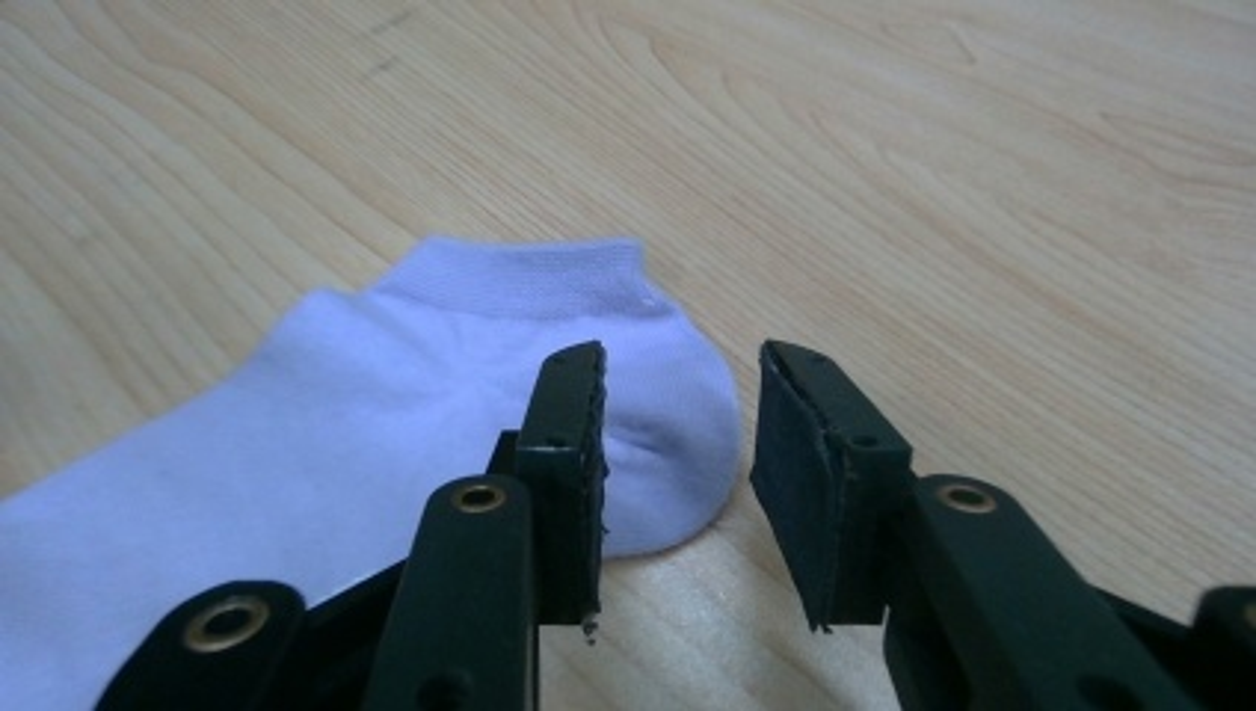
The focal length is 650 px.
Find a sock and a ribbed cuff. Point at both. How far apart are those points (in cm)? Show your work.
Sock: at (268, 484), depth ≈ 13.0 cm
Ribbed cuff: at (537, 279), depth ≈ 15.3 cm
Offset in the image plane ≈ 6.8 cm
Depth offset = 15.3 - 13.0 = 2.3 cm
Straight-line distance = sqrt(offset in the image plane^2 + depth offset^2) = sqrt(6.8^2 + 2.3^2) = 7.2 cm
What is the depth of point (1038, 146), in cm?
17.1
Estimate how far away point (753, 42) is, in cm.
20.4
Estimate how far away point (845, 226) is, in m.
0.160
